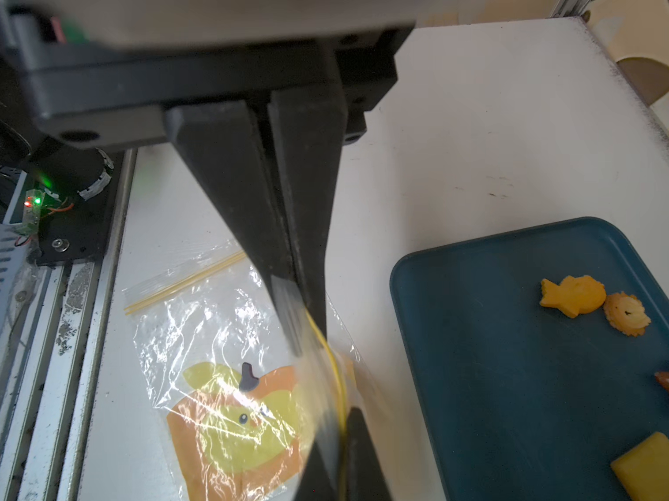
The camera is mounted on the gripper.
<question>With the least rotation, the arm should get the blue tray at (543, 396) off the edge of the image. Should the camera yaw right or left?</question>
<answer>left</answer>
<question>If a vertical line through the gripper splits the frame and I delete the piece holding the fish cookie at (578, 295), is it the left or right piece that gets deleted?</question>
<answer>right</answer>
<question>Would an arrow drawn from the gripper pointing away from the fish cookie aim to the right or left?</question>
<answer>left</answer>
